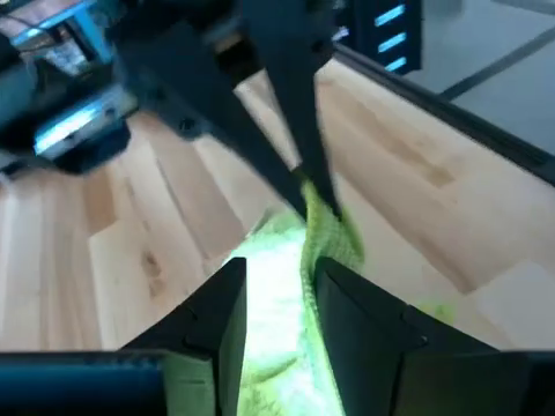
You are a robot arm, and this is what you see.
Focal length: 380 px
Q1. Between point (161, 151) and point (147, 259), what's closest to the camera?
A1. I'd say point (147, 259).

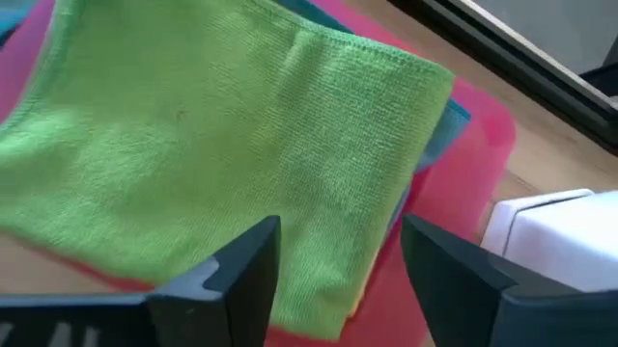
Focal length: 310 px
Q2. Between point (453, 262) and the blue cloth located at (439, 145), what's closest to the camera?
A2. I'd say point (453, 262).

